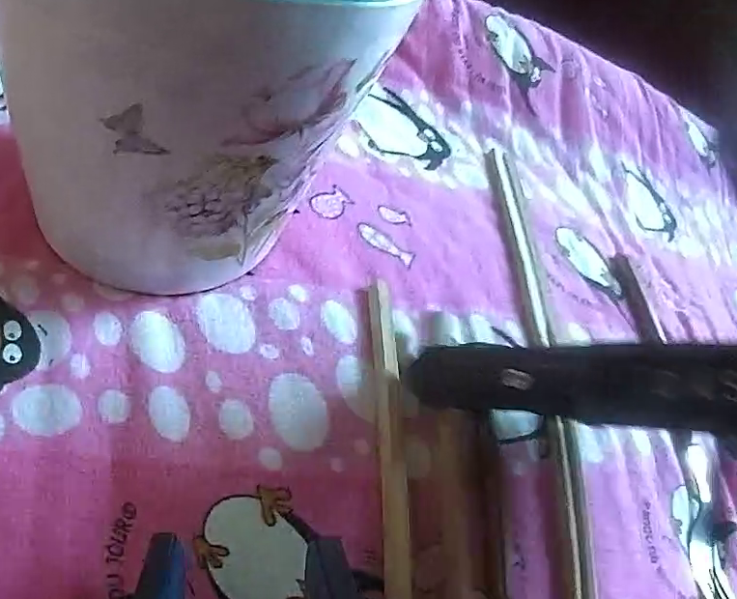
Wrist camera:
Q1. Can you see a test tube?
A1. no

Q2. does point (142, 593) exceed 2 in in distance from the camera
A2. yes

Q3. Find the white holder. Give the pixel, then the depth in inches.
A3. (191, 120), 5 in

